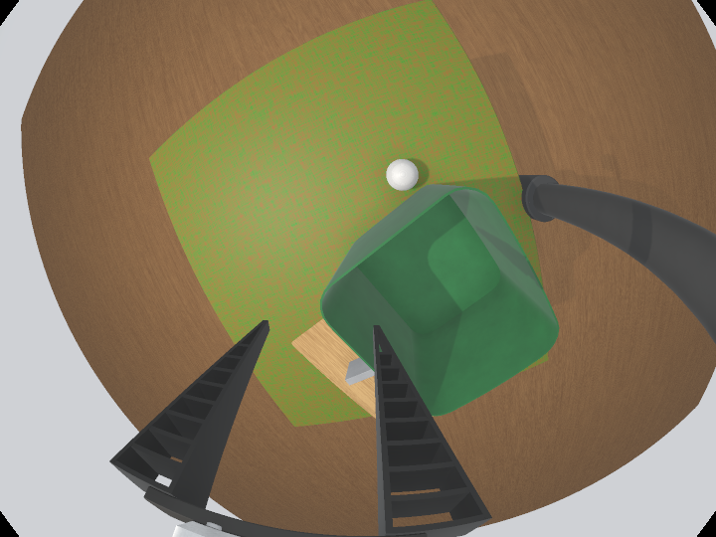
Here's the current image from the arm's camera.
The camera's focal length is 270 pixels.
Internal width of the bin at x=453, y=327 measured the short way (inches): 8.6
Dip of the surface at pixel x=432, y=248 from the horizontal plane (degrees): 0
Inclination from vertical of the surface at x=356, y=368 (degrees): 0
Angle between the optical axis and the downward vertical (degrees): 20
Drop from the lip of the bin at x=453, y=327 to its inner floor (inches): 8.8
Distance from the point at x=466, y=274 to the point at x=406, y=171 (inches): 9.1
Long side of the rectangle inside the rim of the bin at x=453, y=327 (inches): 9.6
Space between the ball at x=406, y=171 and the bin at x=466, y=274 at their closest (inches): 0.5
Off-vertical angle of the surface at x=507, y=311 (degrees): 0
